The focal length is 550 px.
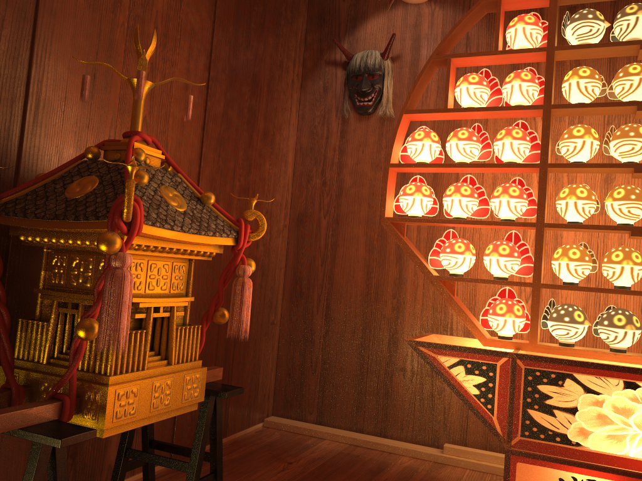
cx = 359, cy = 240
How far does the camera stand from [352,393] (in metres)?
2.89

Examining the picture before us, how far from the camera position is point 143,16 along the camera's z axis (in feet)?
6.66

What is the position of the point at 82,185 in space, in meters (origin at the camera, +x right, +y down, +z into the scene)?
(-0.73, -0.15, 1.46)

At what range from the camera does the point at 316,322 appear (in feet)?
9.85

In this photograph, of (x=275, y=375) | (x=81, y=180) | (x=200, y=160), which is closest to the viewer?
(x=81, y=180)

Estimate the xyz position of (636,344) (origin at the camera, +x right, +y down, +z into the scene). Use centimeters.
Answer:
(121, 45, 243)

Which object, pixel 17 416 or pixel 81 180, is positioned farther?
pixel 81 180

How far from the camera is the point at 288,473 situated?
2.29m

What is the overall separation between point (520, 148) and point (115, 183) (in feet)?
4.61

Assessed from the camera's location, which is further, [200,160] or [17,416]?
[200,160]

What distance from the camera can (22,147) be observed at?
1.61 meters

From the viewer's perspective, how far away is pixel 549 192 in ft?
8.58

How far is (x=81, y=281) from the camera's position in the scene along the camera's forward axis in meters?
1.46

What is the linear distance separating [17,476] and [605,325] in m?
1.93

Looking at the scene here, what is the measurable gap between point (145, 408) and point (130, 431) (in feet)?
1.55

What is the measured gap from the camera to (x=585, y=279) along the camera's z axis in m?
2.53

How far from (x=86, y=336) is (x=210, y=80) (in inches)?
57.2

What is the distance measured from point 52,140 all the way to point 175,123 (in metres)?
0.58

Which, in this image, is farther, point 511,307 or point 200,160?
point 200,160

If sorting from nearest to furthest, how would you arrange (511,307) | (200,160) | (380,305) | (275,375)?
(511,307), (200,160), (380,305), (275,375)

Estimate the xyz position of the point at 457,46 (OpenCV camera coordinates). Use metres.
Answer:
(0.50, -1.00, 2.85)

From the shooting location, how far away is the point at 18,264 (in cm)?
162

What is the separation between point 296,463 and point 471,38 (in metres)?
2.21
